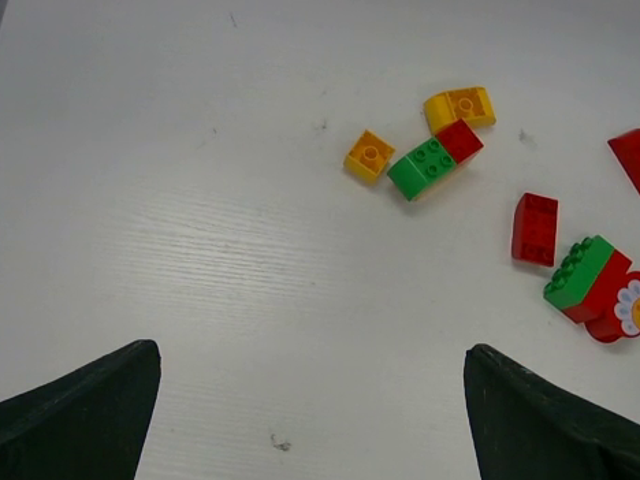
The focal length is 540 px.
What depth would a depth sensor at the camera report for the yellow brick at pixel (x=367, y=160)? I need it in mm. approximately 449mm
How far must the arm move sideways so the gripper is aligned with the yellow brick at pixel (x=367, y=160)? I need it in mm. 38mm to the right
